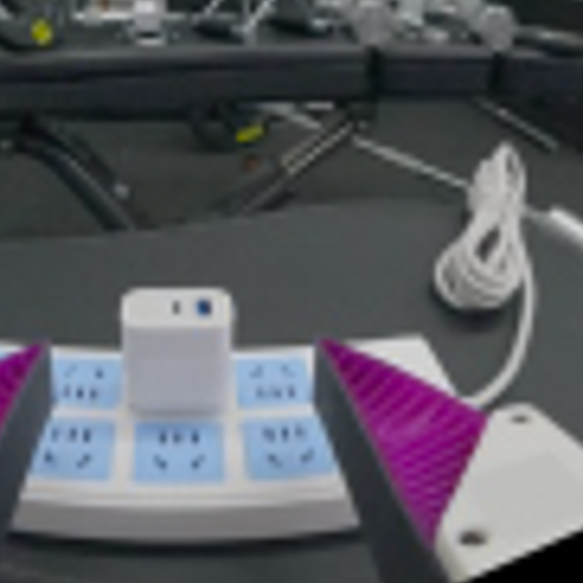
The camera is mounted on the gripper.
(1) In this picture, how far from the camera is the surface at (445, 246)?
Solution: 0.434 m
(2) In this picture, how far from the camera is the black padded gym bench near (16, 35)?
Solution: 0.651 m
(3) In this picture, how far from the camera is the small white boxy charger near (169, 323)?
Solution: 0.217 m
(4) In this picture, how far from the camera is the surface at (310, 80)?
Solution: 0.782 m
